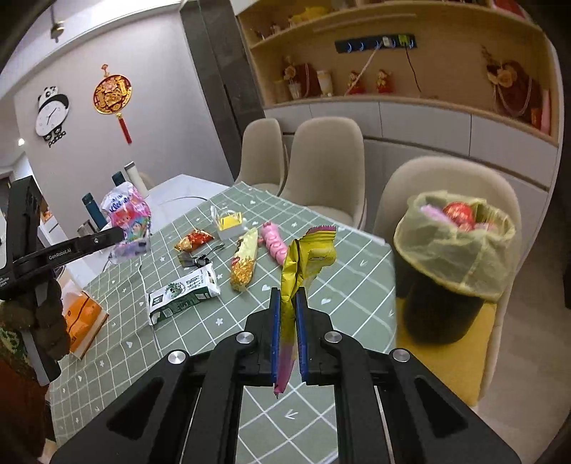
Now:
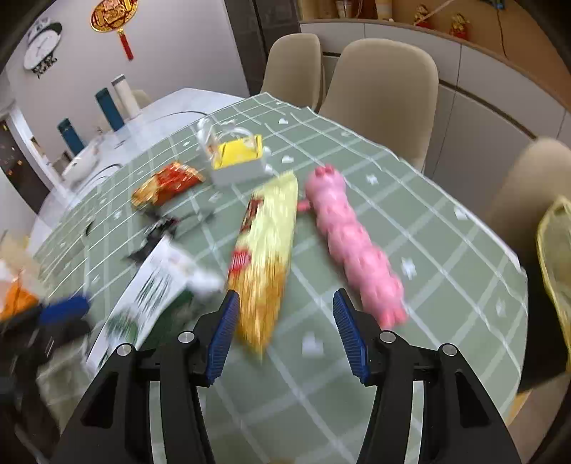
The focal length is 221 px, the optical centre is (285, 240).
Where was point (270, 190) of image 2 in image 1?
[246, 236]
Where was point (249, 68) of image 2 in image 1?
[228, 150]
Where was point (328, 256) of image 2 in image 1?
[271, 256]
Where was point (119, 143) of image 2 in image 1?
hidden
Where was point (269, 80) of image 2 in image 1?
[245, 162]
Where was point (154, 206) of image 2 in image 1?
[188, 252]
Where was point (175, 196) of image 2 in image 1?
[199, 246]
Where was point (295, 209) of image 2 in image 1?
[256, 241]
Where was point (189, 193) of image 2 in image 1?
[207, 244]
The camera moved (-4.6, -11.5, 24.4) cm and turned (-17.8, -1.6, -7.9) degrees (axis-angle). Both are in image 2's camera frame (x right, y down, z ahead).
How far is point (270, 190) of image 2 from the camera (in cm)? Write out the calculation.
In image 1: (246, 236)
Lens distortion: small
Corrected for the turn = (246, 236) rotated by (17.8, 1.6, 7.9) degrees = (256, 160)
Disparity in y = 160 - 190 = -30 px
Pixels from centre = 160 - 240 = -80 px
Depth = (focal length · move down - pixels from centre · move ahead) / disparity = (221 · (-11.5) - (-80) · 24.4) / (-30) = (-2541.5 - (-1952)) / (-30) = -589.5 / (-30) = 19.6 cm
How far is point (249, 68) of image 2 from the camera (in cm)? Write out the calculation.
In image 1: (228, 150)
Lens distortion: too large to triangulate
Depth ≈ 136.3 cm
